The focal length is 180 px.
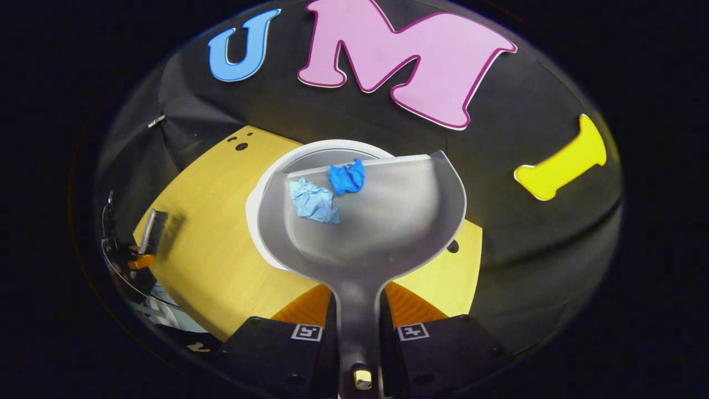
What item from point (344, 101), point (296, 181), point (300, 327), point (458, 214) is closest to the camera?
point (300, 327)

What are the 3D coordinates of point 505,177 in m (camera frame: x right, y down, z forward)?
(0.336, -0.067, 0.286)

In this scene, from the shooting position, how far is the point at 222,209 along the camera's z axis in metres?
0.386

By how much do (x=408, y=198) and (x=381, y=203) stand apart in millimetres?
29

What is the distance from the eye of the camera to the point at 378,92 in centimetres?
27.0

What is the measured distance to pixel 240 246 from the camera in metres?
0.345

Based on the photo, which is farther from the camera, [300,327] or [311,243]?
[311,243]

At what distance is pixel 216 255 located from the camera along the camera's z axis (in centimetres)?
31.5

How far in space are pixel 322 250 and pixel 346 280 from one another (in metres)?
0.050

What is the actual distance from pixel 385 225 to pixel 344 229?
42 millimetres

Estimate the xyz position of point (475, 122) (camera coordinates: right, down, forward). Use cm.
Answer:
(21.4, -16.5, 23.1)

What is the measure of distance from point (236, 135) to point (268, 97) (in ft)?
1.007

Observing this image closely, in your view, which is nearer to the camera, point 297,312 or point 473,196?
point 297,312

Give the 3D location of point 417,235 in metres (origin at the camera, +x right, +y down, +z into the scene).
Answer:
(0.060, 0.034, 0.160)

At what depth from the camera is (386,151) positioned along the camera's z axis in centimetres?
41.0

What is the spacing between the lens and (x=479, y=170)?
0.317m

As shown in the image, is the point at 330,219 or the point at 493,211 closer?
the point at 330,219

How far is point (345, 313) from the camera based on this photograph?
0.094m

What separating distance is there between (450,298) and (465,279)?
80mm

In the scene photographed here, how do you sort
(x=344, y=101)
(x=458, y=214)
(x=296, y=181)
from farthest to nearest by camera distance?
(x=344, y=101), (x=296, y=181), (x=458, y=214)

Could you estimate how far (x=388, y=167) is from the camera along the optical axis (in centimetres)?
19.0

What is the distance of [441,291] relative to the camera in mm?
356

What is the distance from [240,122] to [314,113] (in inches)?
16.86
